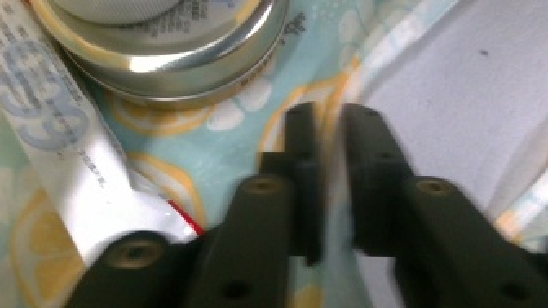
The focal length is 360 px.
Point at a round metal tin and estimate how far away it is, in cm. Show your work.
Pixel: (176, 61)
Opposite edges: (60, 43), (277, 39)
Span in the image = sqrt((277 - 60)**2 + (43 - 39)**2) = 217 px
Real span ~ 5.7 cm
Distance = focal length * real span / span in the image = 360 * 5.7 / 217 = 9.5 cm
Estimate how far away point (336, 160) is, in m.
0.098
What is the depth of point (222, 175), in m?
0.107
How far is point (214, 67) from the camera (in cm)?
9.5
